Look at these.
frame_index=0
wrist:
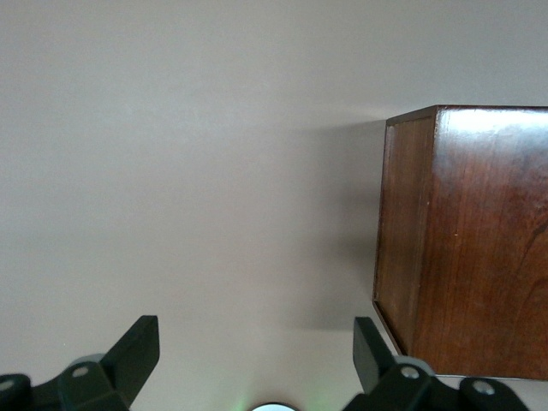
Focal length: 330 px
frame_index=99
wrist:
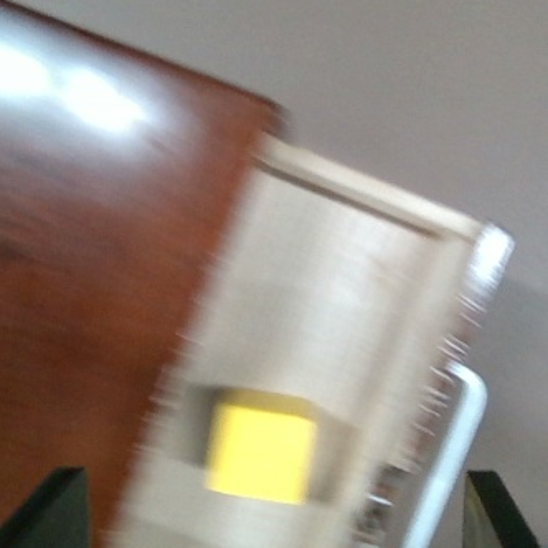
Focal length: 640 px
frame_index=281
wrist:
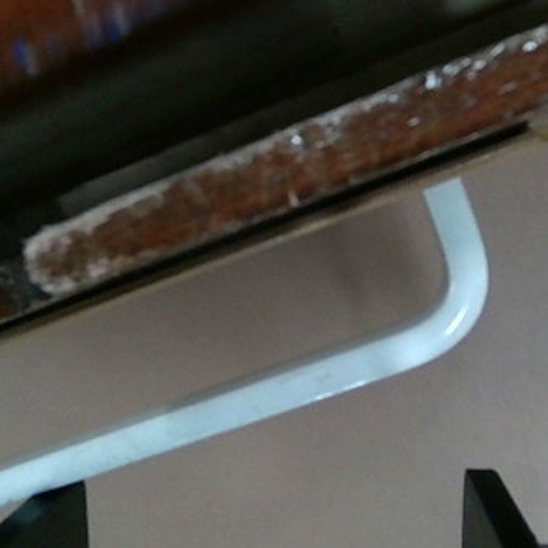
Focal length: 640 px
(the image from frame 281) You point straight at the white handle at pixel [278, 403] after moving 0 cm right and 3 cm up.
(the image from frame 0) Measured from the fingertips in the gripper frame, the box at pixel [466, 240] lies 24 cm right, 0 cm up and 24 cm forward.
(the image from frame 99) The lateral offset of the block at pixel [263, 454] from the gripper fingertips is 2 cm left.
